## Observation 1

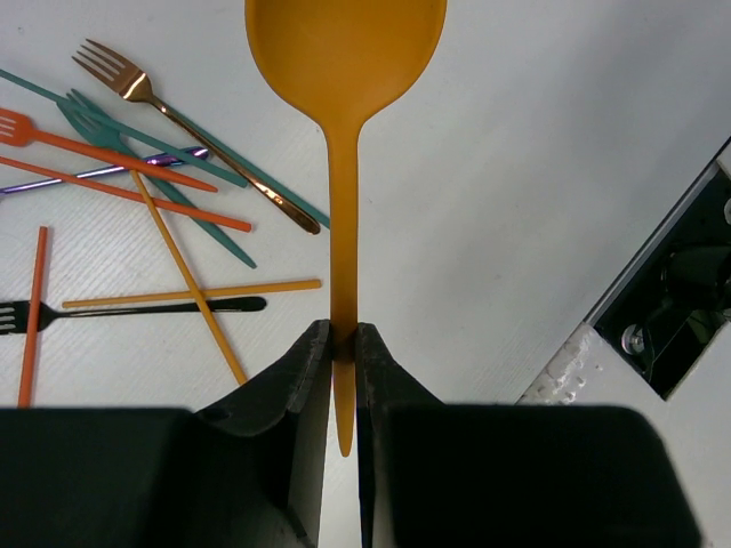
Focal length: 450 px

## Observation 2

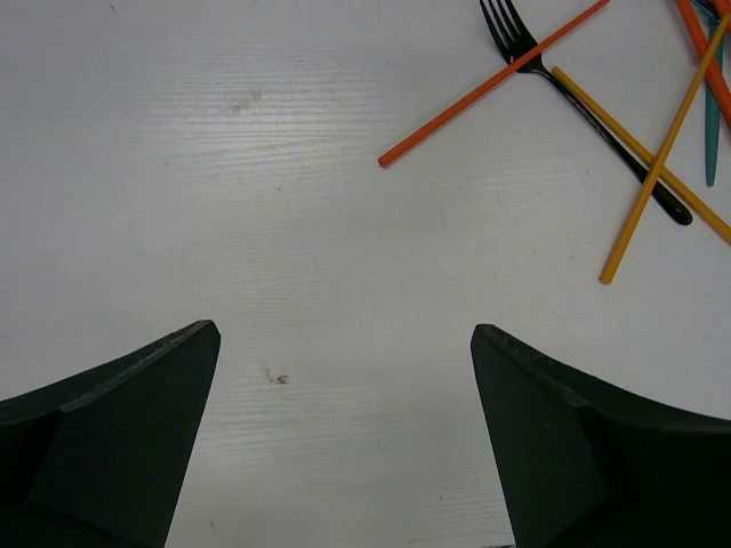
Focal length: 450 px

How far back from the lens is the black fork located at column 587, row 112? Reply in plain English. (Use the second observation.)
It's 0.298 m away.

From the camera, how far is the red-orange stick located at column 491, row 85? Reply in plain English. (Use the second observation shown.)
Looks like 0.294 m.

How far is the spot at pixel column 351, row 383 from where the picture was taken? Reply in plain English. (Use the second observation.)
It's roughly 0.309 m from the lens.

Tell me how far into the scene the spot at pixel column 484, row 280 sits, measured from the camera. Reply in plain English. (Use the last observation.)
Roughly 0.308 m from the viewpoint.

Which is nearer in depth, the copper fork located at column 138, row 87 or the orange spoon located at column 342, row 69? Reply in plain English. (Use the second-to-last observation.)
That's the orange spoon.

